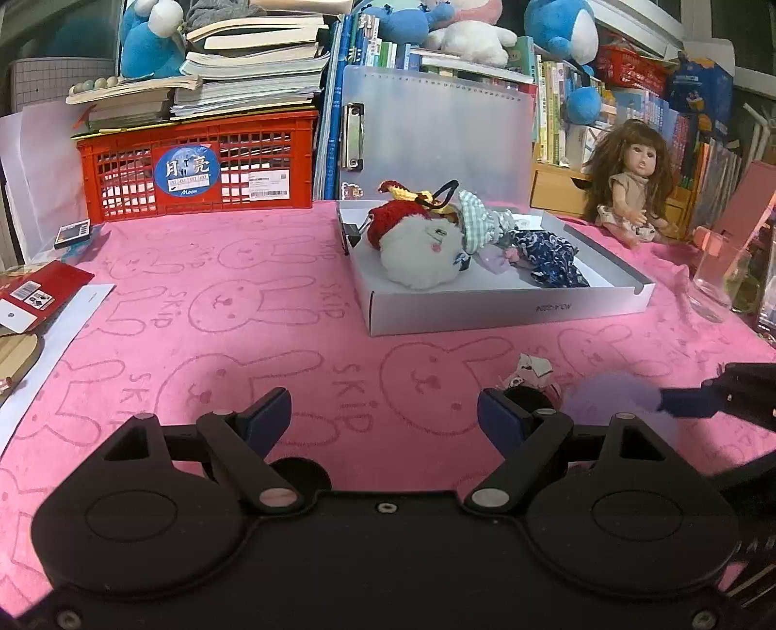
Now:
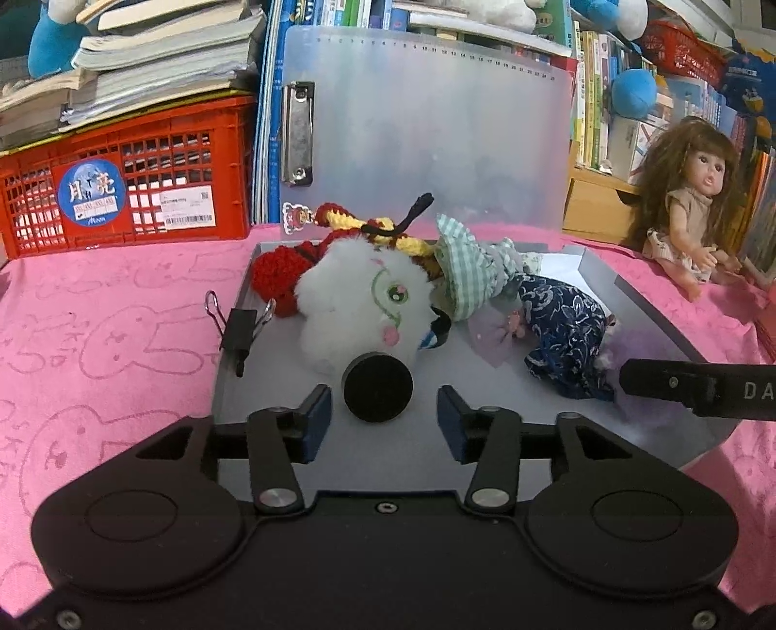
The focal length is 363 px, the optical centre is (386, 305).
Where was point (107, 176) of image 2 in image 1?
[203, 158]
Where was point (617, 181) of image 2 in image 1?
[572, 172]
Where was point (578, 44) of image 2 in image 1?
[540, 72]
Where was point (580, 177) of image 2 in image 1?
[542, 169]
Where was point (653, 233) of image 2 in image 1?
[600, 206]
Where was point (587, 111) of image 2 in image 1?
[548, 121]
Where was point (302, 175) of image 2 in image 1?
[355, 164]
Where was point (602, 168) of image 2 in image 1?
[561, 163]
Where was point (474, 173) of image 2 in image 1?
[465, 167]
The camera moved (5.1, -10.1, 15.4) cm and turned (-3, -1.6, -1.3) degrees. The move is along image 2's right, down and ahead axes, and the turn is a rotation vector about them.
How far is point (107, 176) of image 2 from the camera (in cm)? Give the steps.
Same point in image 1: (203, 158)
Lens distortion: too large to triangulate
Depth ≈ 27.7 cm
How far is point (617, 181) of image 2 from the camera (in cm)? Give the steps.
Same point in image 1: (572, 172)
Lens distortion: too large to triangulate
Depth ≈ 40.7 cm
